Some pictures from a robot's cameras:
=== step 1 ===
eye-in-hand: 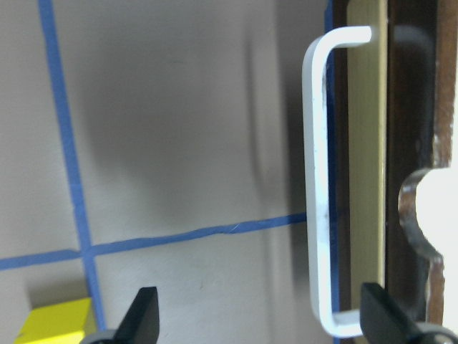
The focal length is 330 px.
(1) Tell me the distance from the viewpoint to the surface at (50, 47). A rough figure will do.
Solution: 26 cm
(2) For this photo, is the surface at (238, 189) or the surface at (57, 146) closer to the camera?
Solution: the surface at (57, 146)
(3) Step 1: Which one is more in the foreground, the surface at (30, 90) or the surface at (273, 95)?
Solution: the surface at (30, 90)
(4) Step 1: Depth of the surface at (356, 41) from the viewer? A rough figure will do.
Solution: 21 cm
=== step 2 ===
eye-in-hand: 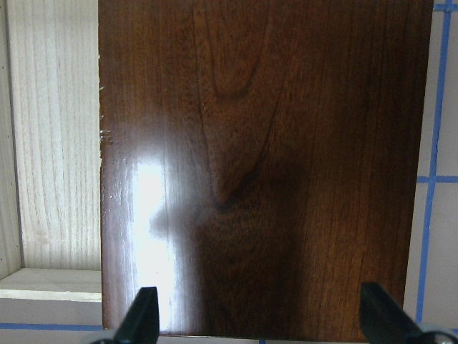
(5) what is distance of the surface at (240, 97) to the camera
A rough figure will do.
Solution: 26 cm
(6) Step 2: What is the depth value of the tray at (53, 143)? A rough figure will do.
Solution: 48 cm
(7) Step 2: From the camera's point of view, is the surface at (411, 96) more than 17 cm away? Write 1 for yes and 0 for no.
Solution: 1
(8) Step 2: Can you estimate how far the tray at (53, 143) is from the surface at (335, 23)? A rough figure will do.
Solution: 41 cm
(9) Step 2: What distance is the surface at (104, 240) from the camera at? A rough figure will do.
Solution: 28 cm
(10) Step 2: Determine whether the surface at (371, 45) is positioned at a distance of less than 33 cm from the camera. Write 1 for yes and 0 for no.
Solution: 1
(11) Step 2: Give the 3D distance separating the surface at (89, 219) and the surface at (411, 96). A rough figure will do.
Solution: 44 cm
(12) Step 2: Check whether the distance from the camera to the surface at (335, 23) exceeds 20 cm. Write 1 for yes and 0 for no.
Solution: 1
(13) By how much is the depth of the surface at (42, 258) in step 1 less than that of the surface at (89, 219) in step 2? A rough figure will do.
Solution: 21 cm
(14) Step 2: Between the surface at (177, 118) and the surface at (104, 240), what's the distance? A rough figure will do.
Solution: 12 cm
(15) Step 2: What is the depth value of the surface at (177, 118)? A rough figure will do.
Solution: 27 cm
